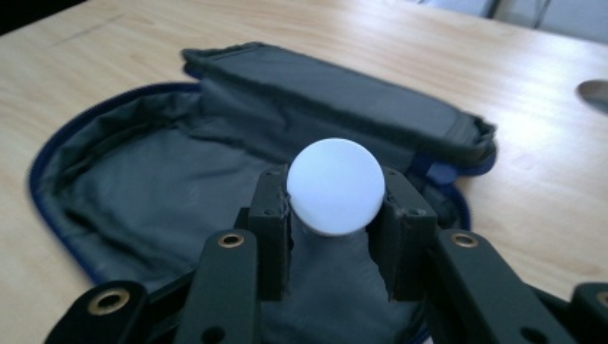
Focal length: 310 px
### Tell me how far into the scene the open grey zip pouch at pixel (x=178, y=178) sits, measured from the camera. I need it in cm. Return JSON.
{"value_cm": 19.4}

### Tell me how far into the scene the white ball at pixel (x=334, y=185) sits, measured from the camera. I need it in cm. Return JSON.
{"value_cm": 9.0}

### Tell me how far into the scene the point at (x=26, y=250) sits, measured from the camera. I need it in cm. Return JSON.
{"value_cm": 17.8}

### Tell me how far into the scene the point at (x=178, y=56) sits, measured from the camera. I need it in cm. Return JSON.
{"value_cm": 30.2}

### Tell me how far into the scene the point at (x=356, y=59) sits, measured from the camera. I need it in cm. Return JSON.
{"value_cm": 28.8}

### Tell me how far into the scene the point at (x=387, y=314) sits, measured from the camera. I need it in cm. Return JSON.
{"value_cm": 14.2}

